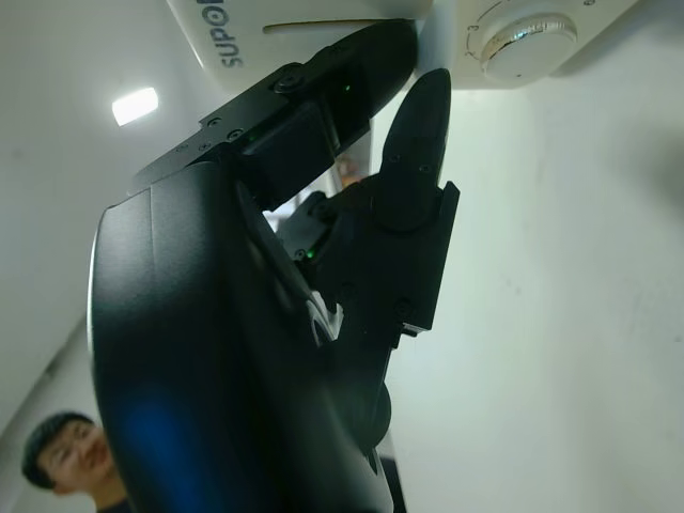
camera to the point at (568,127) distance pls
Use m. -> The depth is 0.121 metres.
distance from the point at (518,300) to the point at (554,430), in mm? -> Just about 62 millimetres.
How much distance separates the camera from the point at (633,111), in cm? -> Estimated at 9.7 centimetres.
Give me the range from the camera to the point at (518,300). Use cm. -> Depth: 16.2 centimetres.
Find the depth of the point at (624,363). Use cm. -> It's 11.0 centimetres away.
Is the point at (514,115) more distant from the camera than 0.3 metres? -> No
